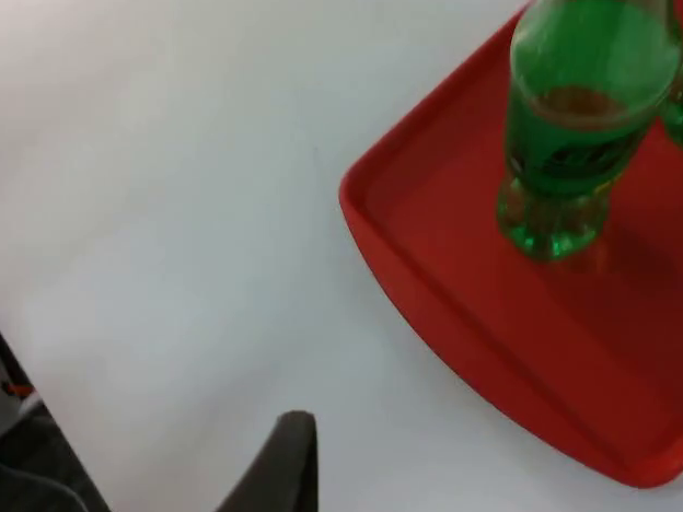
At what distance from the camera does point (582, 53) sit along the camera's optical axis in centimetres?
24.3

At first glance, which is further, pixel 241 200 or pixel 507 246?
pixel 241 200

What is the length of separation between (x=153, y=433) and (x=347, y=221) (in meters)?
0.18

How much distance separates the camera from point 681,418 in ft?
1.18

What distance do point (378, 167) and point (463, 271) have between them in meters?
0.09

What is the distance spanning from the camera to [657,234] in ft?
1.30

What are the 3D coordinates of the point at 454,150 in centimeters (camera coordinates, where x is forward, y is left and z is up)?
(43.7, -7.4, 6.9)

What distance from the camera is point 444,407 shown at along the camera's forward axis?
388mm

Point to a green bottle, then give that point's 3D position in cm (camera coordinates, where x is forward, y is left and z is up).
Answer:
[576, 137], at (26.2, -9.1, 4.6)

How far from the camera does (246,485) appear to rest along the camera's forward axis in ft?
0.29

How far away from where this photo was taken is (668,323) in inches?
14.88

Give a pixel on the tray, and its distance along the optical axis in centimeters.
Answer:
(450,257), 41.4 centimeters

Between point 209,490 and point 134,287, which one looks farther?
point 134,287

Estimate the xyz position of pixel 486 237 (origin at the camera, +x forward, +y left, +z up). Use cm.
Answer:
(41.4, -9.0, 1.1)

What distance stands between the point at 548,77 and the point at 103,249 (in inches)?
12.90

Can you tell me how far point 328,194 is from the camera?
0.45 meters

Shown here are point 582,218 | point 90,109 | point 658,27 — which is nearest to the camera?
point 658,27

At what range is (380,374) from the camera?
1.315 feet

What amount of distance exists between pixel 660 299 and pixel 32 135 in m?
0.45
